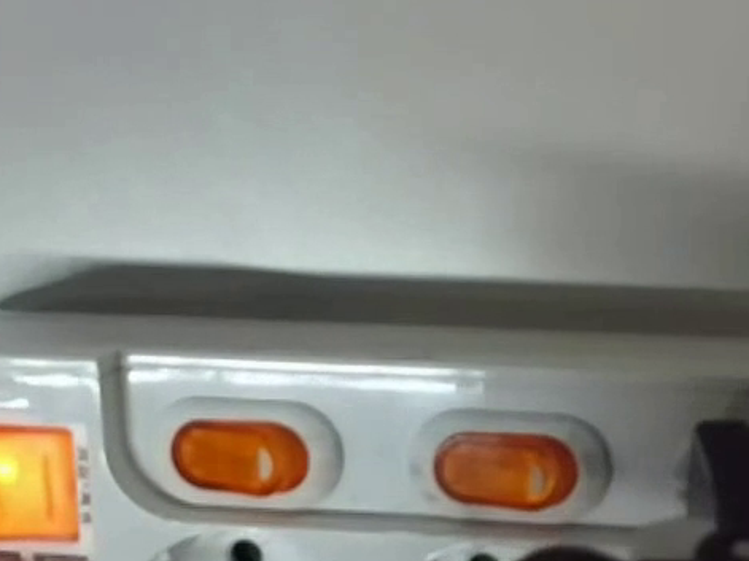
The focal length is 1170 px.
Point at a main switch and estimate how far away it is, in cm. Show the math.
Location: (13, 482)
Endpoints: (7, 425), (8, 543)
Size in pixels = √((8 − 7)² + (543 − 425)²) = 118 px
True size ≈ 2.0 cm
Depth = focal length × true size / size in pixels = 1170 × 2.0 / 118 = 19.8 cm
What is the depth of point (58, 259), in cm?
21.9
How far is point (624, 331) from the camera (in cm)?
21.1
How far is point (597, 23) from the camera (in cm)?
20.0
